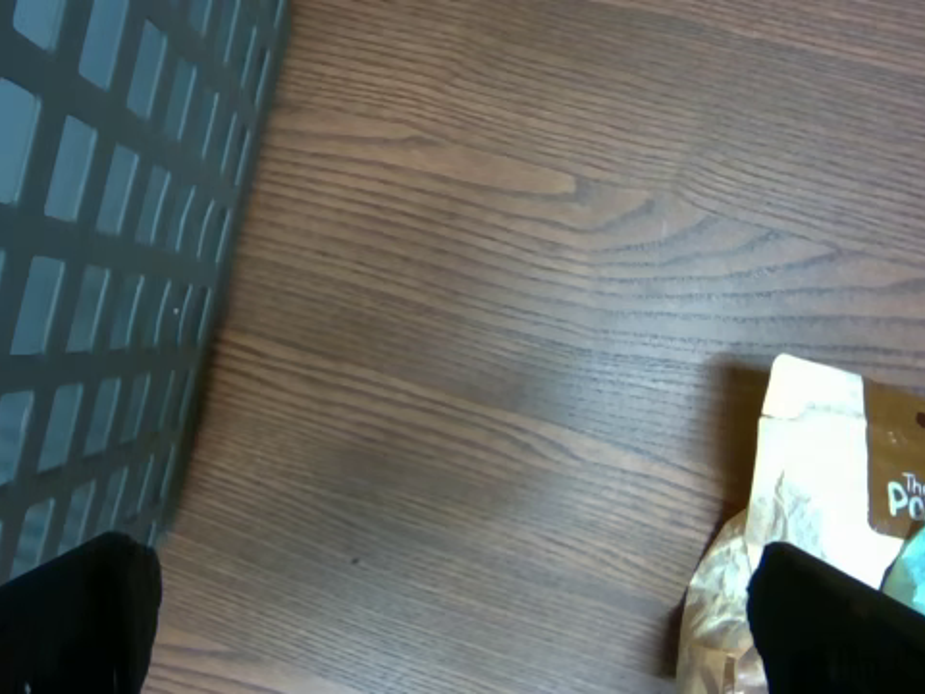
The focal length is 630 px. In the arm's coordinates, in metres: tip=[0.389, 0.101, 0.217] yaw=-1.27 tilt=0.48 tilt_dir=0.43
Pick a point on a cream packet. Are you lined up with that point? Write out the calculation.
Cream packet: at (875, 455)
Where the gripper would land: (475, 423)
Error right in the image: about 0.167 m
Error up in the image: about -0.007 m
Image right, in the arm's axes = (cos(yaw), sin(yaw)) = (cos(-1.27), sin(-1.27)) = (0.296, -0.955)
Image up, in the arm's axes = (-sin(yaw), cos(yaw)) = (0.955, 0.296)
Move = error right * image right + error up * image up = 0.167 * (0.296, -0.955) + (-0.007) * (0.955, 0.296) = (0.043, -0.162) m
Target = tip + move = (0.389, 0.101) + (0.043, -0.162) = (0.432, -0.061) m
Distance to move = sqrt(0.043^2 + (-0.162)^2) = 0.168 m
Lined up (within 0.02 m)? 0.168 >= 0.02, so no
